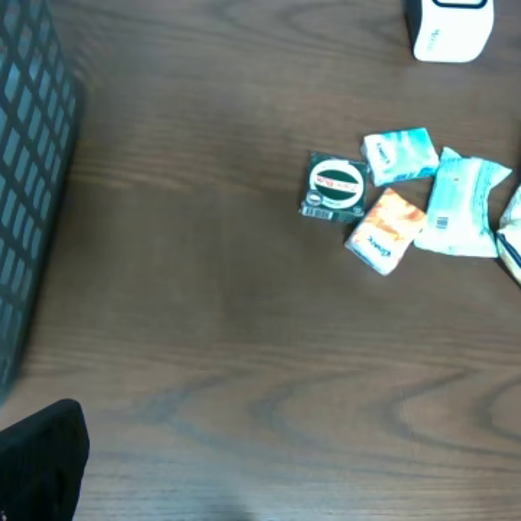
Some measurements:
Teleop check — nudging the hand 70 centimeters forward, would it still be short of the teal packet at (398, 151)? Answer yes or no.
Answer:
No
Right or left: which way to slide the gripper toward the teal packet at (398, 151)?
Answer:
Right
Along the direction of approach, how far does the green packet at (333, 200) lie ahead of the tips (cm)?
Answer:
38.2 centimeters
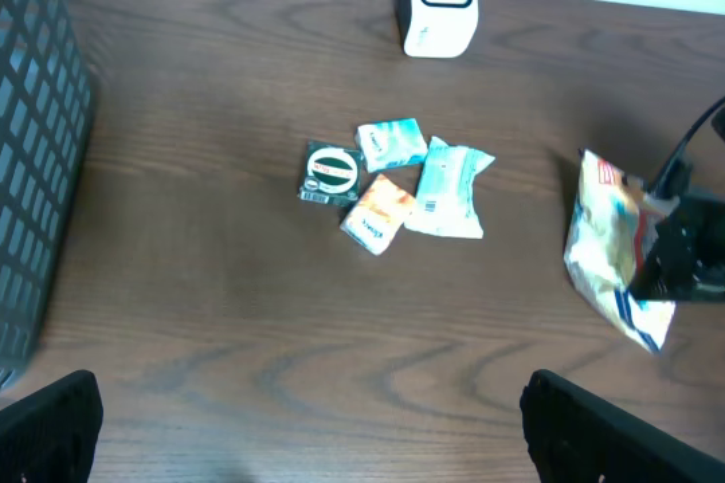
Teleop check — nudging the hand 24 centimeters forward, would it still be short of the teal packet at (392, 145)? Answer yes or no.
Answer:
Yes
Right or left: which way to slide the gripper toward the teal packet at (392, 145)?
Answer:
Right
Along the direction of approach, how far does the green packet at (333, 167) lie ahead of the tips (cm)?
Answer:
39.9 centimeters
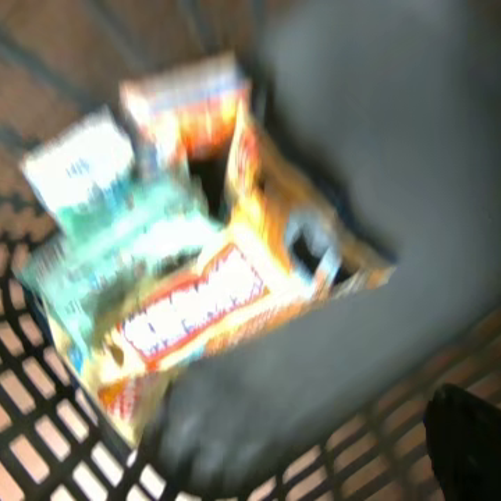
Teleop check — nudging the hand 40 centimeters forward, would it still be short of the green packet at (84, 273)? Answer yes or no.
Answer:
No
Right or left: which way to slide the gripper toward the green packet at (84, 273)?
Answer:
Left
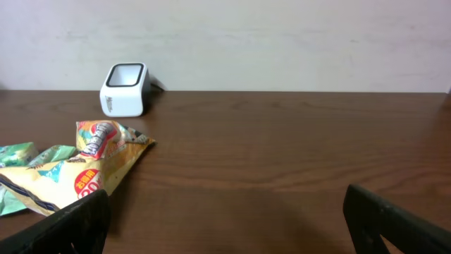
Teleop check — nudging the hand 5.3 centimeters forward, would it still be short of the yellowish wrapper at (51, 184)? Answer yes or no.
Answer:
Yes
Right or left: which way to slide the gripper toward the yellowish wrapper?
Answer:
Left
